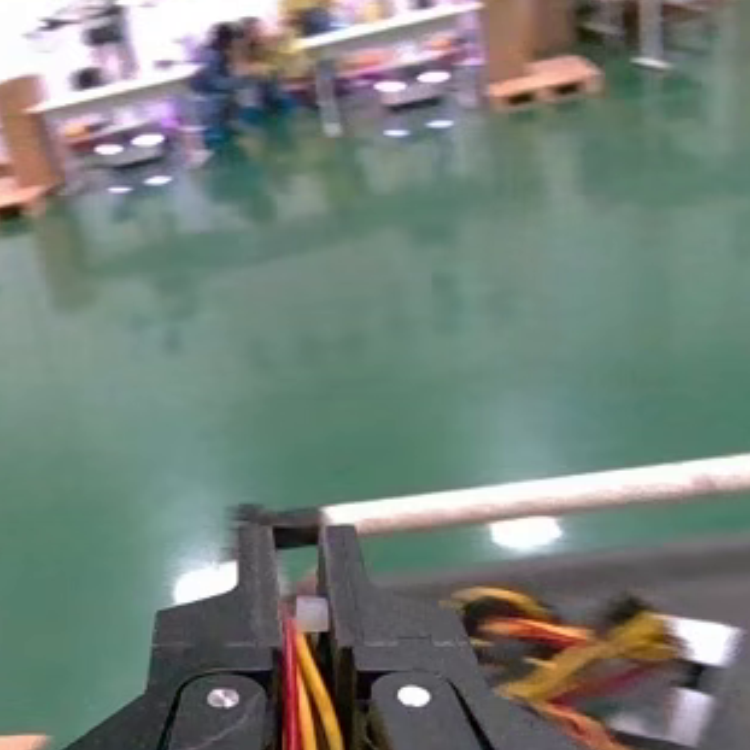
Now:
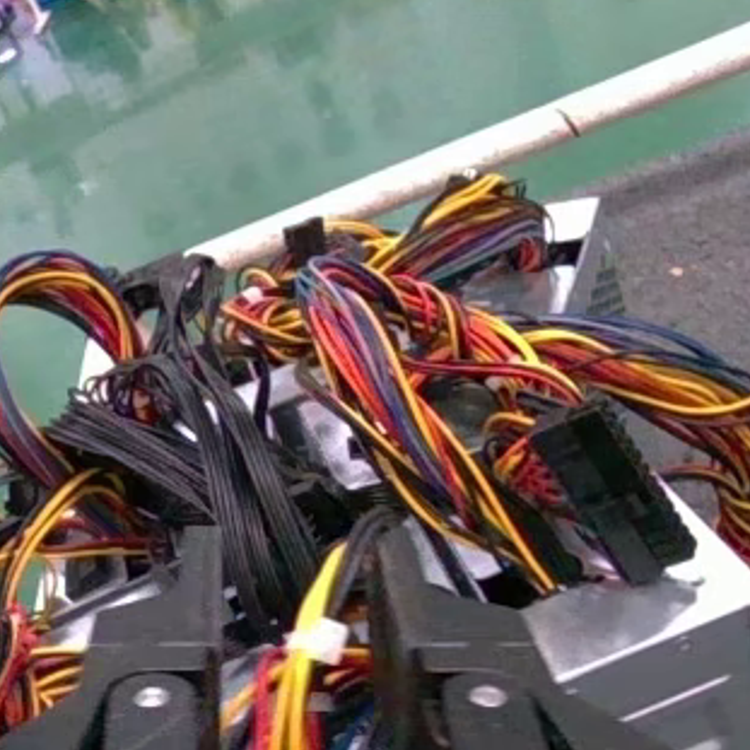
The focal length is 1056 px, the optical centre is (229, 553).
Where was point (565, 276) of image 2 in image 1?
[693, 699]
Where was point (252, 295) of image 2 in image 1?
hidden
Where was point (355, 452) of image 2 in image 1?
out of view
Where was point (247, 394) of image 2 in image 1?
hidden
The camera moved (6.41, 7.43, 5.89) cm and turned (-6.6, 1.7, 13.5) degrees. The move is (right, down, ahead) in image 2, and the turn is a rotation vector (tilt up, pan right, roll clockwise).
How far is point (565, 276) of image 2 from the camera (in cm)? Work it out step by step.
Match in image 1: (693, 699)
Lens distortion: small
Without the rotation = (693, 699) rotated by (6.6, -1.7, -13.5) degrees = (662, 470)
Shift in y = 470 − 276 = 194 px
Pixels from centre = 470 − 553 = -83 px
Depth = (focal length × move down − pixels from centre × move ahead) ÷ shift = (1056 × 7.43 − (-83) × 5.89) ÷ 194 = (7846.08 − (-488.87)) ÷ 194 = 8334.95 ÷ 194 = 43.0 cm
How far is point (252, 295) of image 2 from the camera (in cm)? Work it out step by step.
Match in image 1: hidden, so can't triangulate
Depth by eye ≈ 38.5 cm
